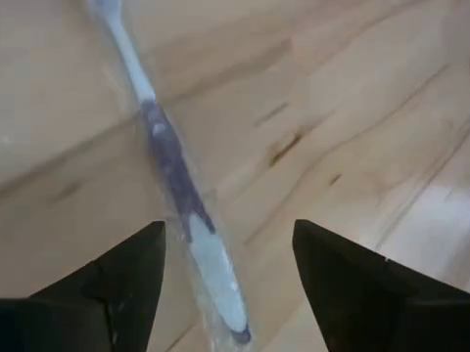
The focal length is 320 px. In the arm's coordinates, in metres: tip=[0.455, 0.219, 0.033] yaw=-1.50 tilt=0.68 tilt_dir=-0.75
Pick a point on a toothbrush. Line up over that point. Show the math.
Toothbrush: at (208, 249)
Spot straight below the gripper: (184, 228)
Gap right in the image ≈ 0.013 m
Gap up in the image ≈ -0.010 m
Image right, in the arm's axes = (cos(yaw), sin(yaw)) = (cos(-1.50), sin(-1.50)) = (0.071, -0.997)
Image up, in the arm's axes = (-sin(yaw), cos(yaw)) = (0.997, 0.071)
Move = gap right · image right + gap up · image up = 0.013 · (0.071, -0.997) + (-0.010) · (0.997, 0.071) = (-0.009, -0.014) m
New position = tip + move = (0.455, 0.219) + (-0.009, -0.014) = (0.446, 0.205) m
Distance to move = √((-0.009)² + (-0.014)²) = 0.017 m
Lined up to begin with (within 0.02 m)? 0.017 < 0.02, so yes
